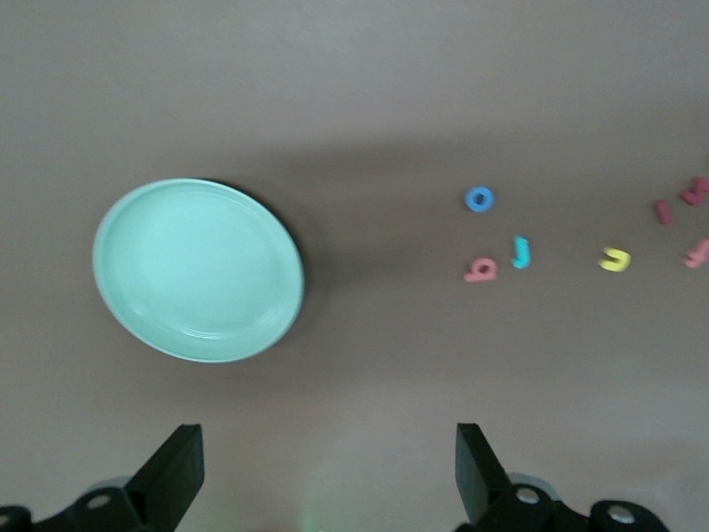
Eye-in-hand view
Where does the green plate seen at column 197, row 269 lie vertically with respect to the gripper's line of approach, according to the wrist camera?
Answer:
up: 3.9 cm
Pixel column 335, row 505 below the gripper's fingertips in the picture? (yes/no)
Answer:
yes
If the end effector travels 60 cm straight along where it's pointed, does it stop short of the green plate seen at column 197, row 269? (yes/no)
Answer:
no
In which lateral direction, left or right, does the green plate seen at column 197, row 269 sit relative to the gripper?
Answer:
left
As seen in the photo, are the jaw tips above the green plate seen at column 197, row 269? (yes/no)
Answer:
no
